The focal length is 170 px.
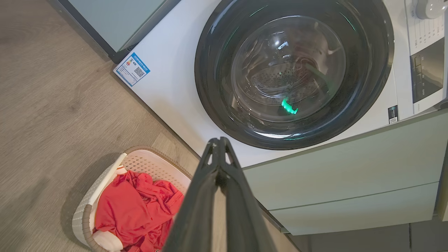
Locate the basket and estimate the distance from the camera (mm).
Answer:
[146, 164], 463 mm

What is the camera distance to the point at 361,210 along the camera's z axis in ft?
2.91

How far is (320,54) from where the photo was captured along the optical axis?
431mm

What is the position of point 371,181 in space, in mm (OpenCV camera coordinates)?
(645, 264, 720)

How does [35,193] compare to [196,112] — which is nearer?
[35,193]

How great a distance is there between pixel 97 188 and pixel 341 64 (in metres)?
0.60

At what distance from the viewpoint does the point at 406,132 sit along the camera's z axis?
53.4cm

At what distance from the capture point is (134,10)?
17.22 inches

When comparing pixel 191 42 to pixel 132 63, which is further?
pixel 132 63

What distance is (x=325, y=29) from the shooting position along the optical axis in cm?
38.8

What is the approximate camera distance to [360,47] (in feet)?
1.27

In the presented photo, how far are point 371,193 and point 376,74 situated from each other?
2.181ft

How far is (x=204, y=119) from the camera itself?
612mm

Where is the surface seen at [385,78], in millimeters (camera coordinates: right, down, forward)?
(400, -105, 407)

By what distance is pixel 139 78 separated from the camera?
1.831ft

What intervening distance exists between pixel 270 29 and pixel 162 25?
0.27m

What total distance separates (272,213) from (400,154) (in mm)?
722

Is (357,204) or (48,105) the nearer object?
(48,105)
